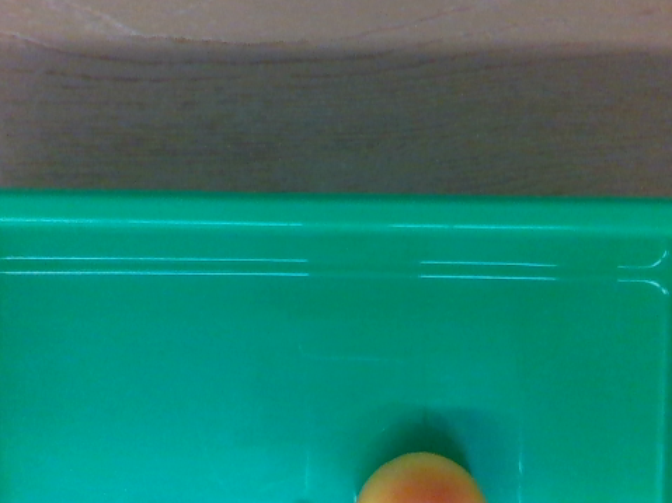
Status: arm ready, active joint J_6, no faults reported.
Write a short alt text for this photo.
A rounded orange-yellow object, partly out of frame, sits in a shiny green tray on a wooden surface.
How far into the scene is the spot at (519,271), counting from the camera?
approx. 40.6 centimeters
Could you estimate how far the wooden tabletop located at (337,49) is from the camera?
approx. 40.7 centimeters
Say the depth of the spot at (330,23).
approx. 40.7 centimeters
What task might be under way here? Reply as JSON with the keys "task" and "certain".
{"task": "possibly picking up or placing a round fruit-like object in a green tray", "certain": false}
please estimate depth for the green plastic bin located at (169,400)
approx. 41.1 centimeters
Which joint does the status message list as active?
J_6
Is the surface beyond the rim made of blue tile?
No, it looks like brownish wood.
